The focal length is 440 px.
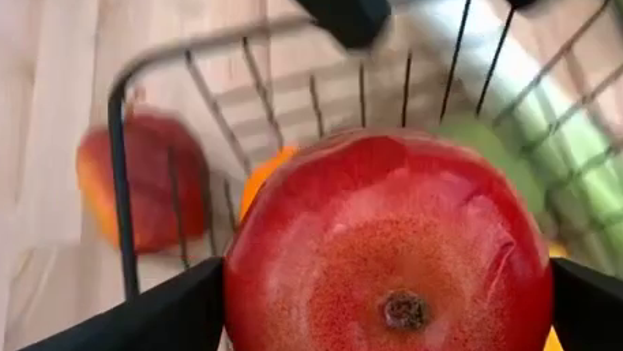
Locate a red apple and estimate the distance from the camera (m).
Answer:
(387, 297), 0.074 m

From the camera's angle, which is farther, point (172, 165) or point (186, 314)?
point (172, 165)

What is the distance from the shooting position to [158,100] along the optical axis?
1.129ft

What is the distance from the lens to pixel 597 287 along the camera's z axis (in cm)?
8.1

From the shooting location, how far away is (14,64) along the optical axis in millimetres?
368

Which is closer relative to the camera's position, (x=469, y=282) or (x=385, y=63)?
(x=469, y=282)

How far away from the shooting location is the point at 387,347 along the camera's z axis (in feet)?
0.237

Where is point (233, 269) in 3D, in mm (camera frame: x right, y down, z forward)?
(-16, 19, 91)

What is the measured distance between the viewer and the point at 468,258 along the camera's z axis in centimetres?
7.4

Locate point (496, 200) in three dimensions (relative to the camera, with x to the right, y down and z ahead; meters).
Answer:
(0.035, 0.005, 0.081)

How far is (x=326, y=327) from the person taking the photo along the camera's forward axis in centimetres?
7.5

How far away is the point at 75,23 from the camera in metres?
0.376

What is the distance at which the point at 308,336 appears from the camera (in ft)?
0.250

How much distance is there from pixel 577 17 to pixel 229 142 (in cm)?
28.4

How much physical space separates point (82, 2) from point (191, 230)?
0.237m

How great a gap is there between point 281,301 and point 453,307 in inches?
1.19

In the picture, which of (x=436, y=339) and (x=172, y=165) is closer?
(x=436, y=339)

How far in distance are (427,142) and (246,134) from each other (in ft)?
0.816
